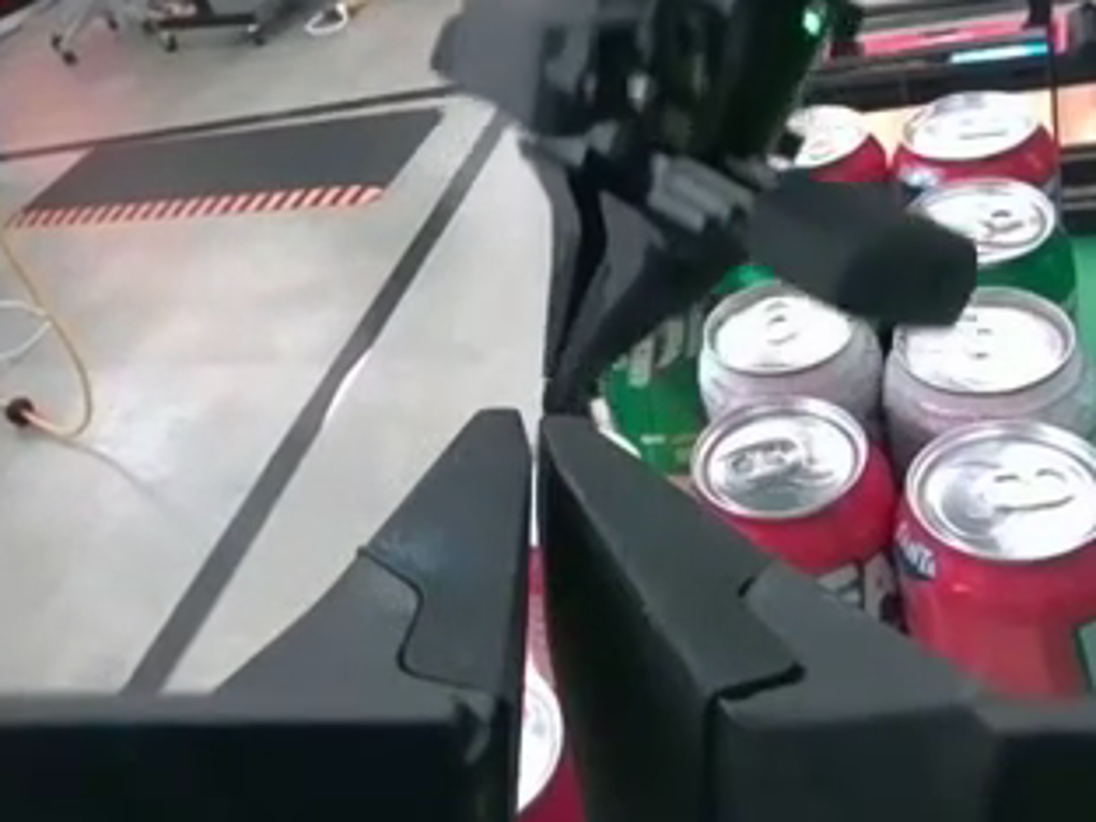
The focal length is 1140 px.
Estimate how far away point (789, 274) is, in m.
0.285
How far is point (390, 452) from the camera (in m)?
2.043
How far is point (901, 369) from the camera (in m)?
0.374
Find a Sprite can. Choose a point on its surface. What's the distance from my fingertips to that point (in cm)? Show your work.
Where the fingertips would meet: at (531, 459), depth ≈ 11.0 cm
Sprite can: at (1003, 215), depth ≈ 41.4 cm
Ahead = object depth - fingertip depth = 41.4 - 11.0 = 30.4 cm
Right of the fingertips ≈ 20.1 cm
Down from the fingertips ≈ -3.6 cm
Total distance = √(ahead² + right² + down²) = √(30.4² + 20.1² + (-3.6)²) = 36.6 cm
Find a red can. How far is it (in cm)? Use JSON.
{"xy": [971, 141], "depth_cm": 46.0}
